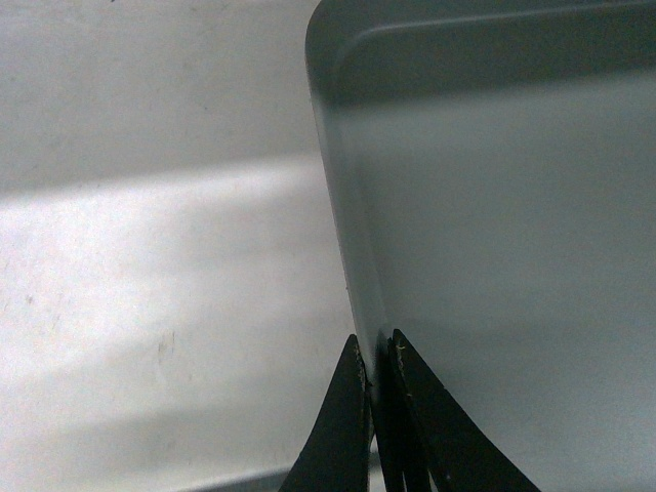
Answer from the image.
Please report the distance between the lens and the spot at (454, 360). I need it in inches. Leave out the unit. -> 4.0
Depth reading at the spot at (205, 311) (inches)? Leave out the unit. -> 6.9
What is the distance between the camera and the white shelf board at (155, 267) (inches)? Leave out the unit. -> 7.4
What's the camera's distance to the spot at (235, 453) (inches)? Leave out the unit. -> 6.1
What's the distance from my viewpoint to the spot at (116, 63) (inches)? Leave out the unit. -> 10.2
